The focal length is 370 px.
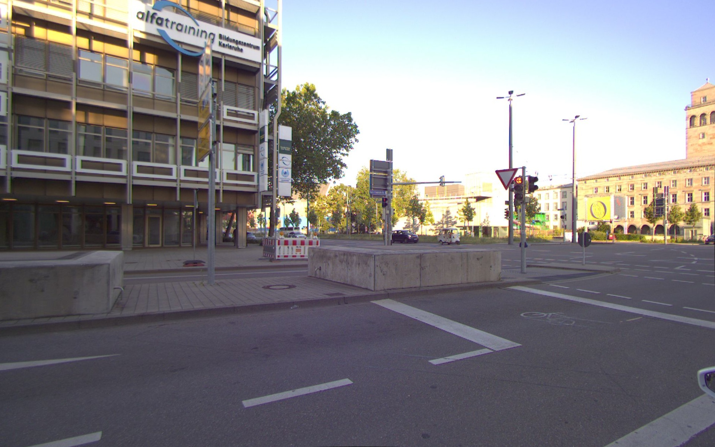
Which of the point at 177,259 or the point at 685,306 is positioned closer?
the point at 685,306

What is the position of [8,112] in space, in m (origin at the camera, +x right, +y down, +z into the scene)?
(-17.29, -5.37, 18.03)

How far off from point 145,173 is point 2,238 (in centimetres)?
1468

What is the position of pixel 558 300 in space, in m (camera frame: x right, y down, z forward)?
(3.96, 1.42, 7.33)

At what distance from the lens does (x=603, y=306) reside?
272 inches

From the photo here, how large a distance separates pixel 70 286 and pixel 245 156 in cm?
2458

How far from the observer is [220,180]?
24.4m

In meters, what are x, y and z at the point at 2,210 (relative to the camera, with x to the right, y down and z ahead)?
(-25.72, -1.08, 26.40)

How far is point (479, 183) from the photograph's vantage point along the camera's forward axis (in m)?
76.7

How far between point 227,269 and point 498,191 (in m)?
75.4

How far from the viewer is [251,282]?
28.3ft

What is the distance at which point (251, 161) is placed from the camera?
25965mm

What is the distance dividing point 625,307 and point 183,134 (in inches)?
952

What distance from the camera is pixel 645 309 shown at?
22.0 ft

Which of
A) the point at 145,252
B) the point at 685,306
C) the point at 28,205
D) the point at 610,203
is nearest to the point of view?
the point at 685,306

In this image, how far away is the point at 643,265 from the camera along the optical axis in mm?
14403

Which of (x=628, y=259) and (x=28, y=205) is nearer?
(x=628, y=259)

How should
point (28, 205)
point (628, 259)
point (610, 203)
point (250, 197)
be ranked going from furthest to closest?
point (610, 203) → point (28, 205) → point (250, 197) → point (628, 259)

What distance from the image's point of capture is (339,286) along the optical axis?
314 inches

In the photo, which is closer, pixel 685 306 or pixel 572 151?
pixel 685 306

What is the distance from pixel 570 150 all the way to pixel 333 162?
28.4 metres

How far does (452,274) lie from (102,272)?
270 inches

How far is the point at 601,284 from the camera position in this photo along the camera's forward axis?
9304mm
